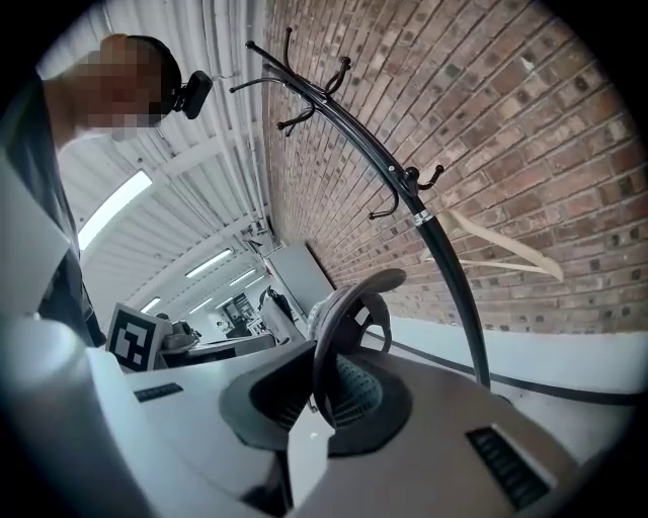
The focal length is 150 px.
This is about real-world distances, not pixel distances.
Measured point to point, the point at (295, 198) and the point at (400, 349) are 1.87 m apart.
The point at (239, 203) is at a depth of 2.76 m.
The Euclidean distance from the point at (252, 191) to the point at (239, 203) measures 0.89 m.
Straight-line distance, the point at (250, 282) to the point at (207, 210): 2.77 m.
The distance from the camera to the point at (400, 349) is 1.19 m.
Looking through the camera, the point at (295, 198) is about 1.64 m away.
